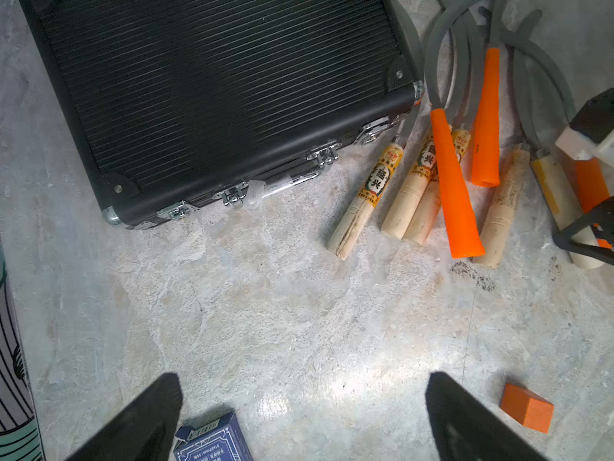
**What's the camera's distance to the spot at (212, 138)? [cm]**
Approx. 21.7 cm

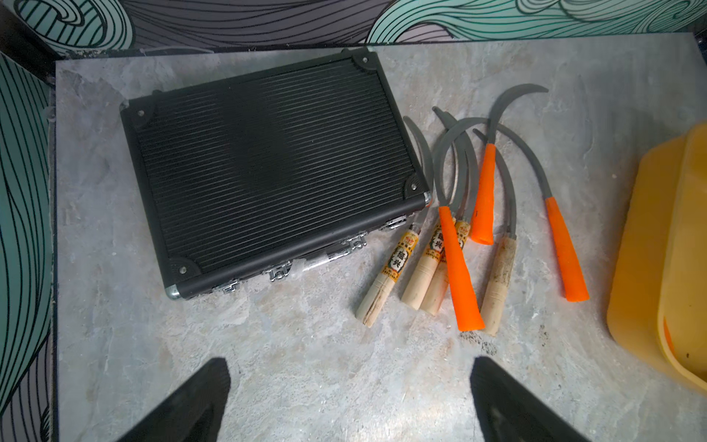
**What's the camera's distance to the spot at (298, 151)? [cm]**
Approx. 27.7 cm

